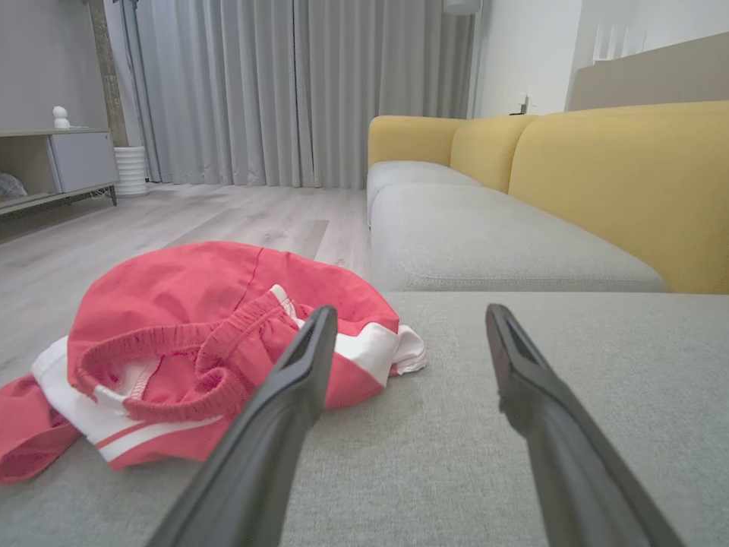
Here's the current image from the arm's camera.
- Now find how far pixel 302,89 is from the garment at 191,350. [feet]
- 12.2 feet
- how far away is pixel 616,87 from the camera in this shot
[feet]
- 4.5 feet
- How far is pixel 302,89 from where the picture was taken in feet?
- 11.5 feet
- Farther one, the garment at 191,350 or pixel 645,153?
- pixel 645,153
- How far would I have to move to get from pixel 354,40 to pixel 64,304 in a straight line in feet?
- 10.2 feet
